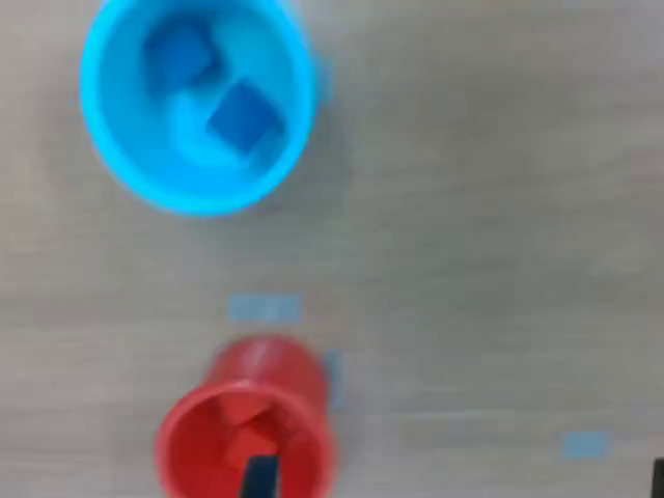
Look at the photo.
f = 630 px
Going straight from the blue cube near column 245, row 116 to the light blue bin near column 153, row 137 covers 0.049 m.
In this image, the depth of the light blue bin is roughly 0.324 m.
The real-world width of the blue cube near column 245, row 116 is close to 0.027 m.
